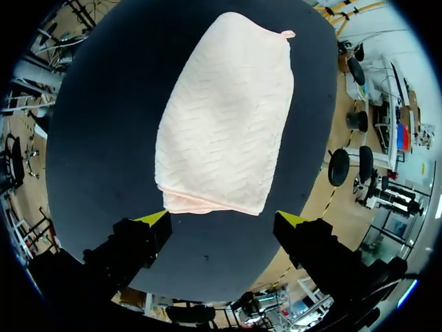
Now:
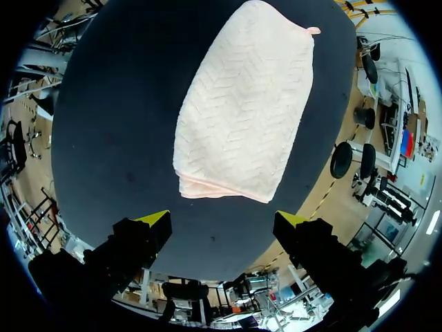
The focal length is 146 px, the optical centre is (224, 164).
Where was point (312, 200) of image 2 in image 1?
[314, 212]
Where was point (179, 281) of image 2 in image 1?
[184, 305]
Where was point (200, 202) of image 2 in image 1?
[189, 219]
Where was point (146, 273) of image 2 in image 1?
[149, 297]
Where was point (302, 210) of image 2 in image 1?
hidden
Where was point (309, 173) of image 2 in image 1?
[303, 181]
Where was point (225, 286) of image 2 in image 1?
[233, 306]
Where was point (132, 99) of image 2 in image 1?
[118, 118]
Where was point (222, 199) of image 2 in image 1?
[211, 215]
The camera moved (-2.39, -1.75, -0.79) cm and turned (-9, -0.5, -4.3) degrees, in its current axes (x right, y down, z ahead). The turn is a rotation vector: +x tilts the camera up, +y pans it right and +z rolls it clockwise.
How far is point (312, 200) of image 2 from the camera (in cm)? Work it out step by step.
Match in image 1: (314, 212)
Lens distortion: too large to triangulate
Depth ≈ 141.4 cm
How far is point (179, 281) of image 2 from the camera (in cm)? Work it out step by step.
Match in image 1: (184, 305)
Lens distortion: too large to triangulate
Depth ≈ 148.0 cm
